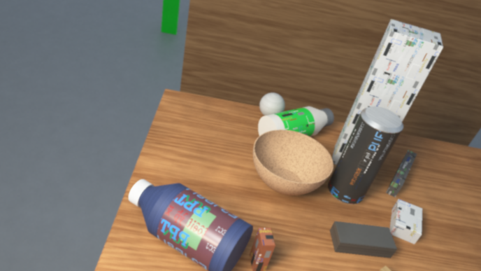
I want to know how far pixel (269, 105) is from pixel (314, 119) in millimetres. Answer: 78
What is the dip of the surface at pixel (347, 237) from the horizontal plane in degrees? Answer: 0
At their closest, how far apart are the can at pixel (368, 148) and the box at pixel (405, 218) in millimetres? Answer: 42
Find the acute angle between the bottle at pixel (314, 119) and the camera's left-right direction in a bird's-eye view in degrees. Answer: 32
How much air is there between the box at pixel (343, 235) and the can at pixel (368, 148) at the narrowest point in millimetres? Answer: 48
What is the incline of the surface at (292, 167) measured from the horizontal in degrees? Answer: 43
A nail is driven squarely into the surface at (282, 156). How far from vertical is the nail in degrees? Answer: 50
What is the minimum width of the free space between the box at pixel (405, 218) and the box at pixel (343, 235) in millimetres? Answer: 13
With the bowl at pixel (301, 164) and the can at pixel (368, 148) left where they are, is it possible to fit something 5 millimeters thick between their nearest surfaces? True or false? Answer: true
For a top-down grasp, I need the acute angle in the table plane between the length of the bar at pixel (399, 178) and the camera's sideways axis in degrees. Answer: 58
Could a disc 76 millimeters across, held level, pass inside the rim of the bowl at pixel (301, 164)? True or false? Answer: true
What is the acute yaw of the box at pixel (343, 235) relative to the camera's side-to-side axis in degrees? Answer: 1
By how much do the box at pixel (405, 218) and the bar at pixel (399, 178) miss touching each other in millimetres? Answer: 28
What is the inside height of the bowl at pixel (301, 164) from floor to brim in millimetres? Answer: 49
